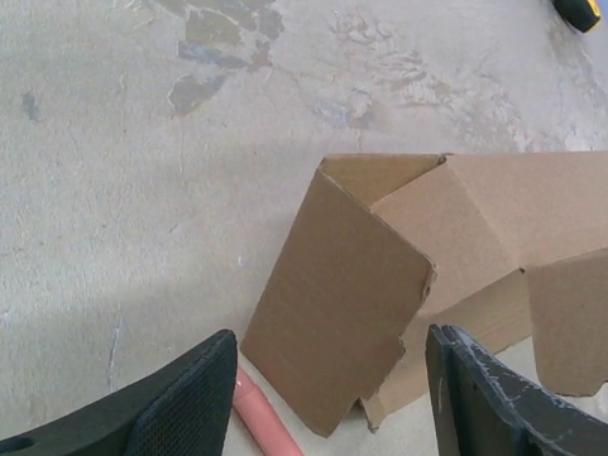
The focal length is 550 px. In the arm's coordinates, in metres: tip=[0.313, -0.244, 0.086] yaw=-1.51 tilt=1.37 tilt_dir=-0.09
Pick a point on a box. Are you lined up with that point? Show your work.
Box: at (515, 246)
Spot straight below the gripper: (222, 384)
Gap right in the picture: about 0.059 m
Gap up in the picture: about 0.038 m
Picture right, in the arm's axes = (cos(yaw), sin(yaw)) = (cos(-1.51), sin(-1.51)) = (0.061, -0.998)
Picture up, in the arm's axes = (-sin(yaw), cos(yaw)) = (0.998, 0.061)
Move = gap right * picture right + gap up * picture up = 0.059 * (0.061, -0.998) + 0.038 * (0.998, 0.061) = (0.042, -0.057) m
Target = tip + move = (0.313, -0.244) + (0.042, -0.057) = (0.355, -0.301) m
Distance to move = sqrt(0.042^2 + (-0.057)^2) = 0.071 m
Lined up (within 0.02 m)? 0.071 >= 0.02, so no
